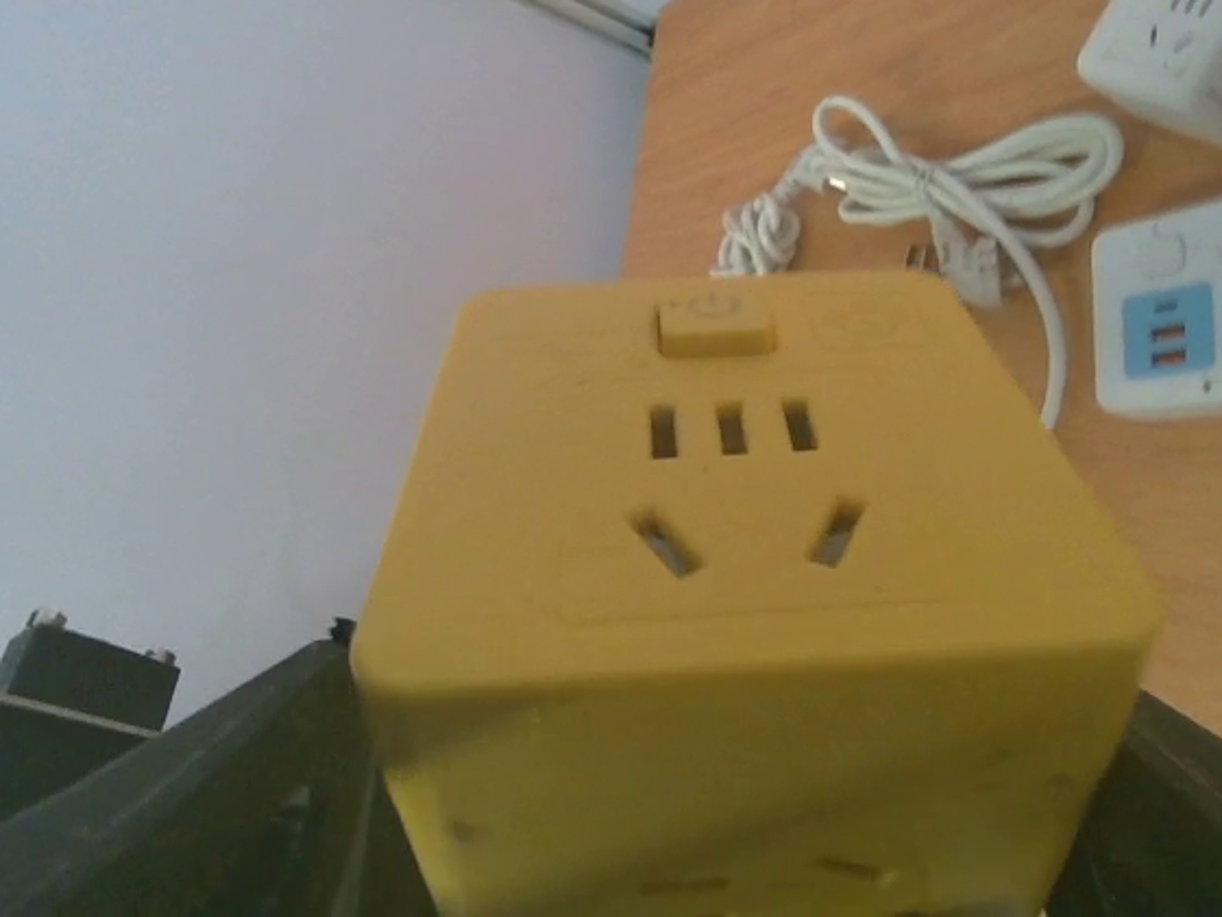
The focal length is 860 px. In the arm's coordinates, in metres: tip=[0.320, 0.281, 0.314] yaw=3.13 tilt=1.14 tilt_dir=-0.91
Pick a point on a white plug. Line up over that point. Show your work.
White plug: pixel (1203, 40)
Spot straight below the gripper: right of the image
Offset right in the image ≈ -0.012 m
Offset up in the image ≈ 0.225 m
Image right, in the arm's axes = (cos(yaw), sin(yaw)) = (cos(3.13), sin(3.13)) = (-1.000, 0.012)
Image up, in the arm's axes = (-sin(yaw), cos(yaw)) = (-0.012, -1.000)
Move = offset right * image right + offset up * image up = -0.012 * (-1.000, 0.012) + 0.225 * (-0.012, -1.000) = (0.009, -0.225) m
Target = tip + move = (0.320, 0.281) + (0.009, -0.225) = (0.329, 0.056) m
Distance to move = sqrt(0.009^2 + (-0.225)^2) = 0.225 m
Already lined up (within 0.02 m)? 0.225 >= 0.02, so no
